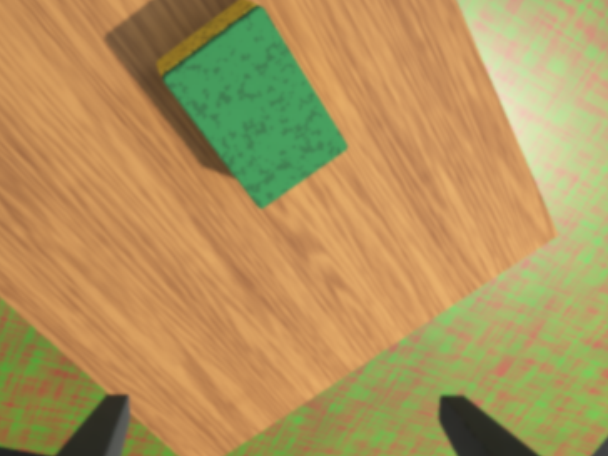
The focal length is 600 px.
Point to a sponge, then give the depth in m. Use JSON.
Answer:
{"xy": [253, 102], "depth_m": 0.311}

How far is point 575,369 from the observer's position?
0.549 meters

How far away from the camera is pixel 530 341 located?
517 millimetres

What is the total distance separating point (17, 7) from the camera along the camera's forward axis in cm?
28.9

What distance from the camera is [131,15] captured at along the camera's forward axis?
1.012 ft

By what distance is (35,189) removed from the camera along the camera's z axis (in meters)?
0.333

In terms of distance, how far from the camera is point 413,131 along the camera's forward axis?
0.394 metres

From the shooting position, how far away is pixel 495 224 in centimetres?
45.0

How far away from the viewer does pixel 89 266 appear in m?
0.366

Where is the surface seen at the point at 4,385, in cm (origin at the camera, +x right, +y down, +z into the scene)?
(-20.2, 10.5, 38.5)
